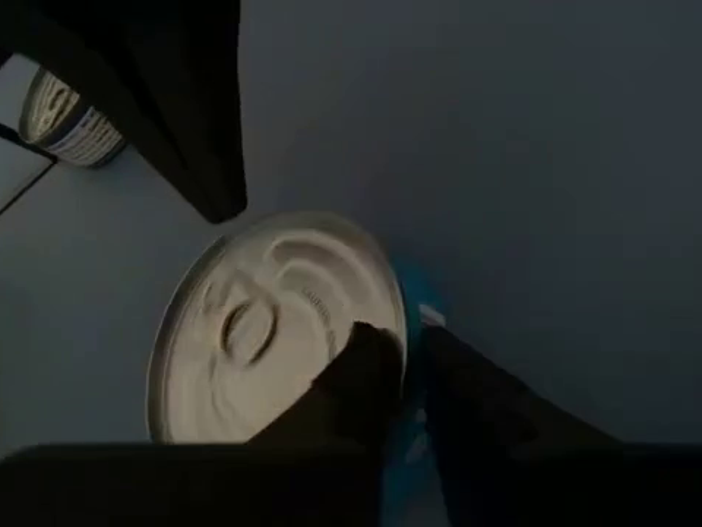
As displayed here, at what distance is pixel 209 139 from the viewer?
0.413 ft

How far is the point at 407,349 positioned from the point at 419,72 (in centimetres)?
11.1

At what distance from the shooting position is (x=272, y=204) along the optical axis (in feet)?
0.623

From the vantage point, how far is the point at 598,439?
2.31 inches

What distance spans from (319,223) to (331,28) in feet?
0.400

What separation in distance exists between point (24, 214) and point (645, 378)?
1.205ft

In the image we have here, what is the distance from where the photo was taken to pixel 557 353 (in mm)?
115

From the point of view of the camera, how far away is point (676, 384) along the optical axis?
0.327ft

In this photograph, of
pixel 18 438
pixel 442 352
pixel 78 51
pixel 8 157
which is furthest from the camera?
pixel 8 157

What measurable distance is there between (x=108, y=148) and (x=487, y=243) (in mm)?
229

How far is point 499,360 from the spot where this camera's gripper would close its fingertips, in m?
0.029

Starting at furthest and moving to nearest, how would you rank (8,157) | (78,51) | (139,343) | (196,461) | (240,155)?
(8,157)
(139,343)
(240,155)
(78,51)
(196,461)

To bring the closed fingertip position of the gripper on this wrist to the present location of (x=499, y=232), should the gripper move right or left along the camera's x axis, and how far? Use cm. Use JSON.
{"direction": "right", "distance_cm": 2.8}

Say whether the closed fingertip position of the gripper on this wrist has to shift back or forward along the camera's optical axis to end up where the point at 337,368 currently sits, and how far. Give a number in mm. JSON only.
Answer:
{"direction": "back", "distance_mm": 28}

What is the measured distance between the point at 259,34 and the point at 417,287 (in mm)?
167

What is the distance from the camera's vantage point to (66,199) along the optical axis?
0.973 ft

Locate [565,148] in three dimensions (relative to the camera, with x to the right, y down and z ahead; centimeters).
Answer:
(6.0, -3.2, 13.0)

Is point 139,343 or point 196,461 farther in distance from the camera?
point 139,343

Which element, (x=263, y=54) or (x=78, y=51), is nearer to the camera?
(x=78, y=51)

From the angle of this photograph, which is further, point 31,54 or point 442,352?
point 31,54

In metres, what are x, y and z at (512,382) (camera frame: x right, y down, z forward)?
(0.026, 0.020, 0.076)

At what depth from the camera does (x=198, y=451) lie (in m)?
0.036

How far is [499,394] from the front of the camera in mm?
71

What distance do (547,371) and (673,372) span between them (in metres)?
0.027

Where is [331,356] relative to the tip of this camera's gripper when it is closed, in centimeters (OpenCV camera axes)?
(-1.9, 0.2, 0.3)

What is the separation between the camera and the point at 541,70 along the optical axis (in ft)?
0.465

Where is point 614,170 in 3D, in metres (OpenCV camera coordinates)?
(0.069, -0.024, 0.121)
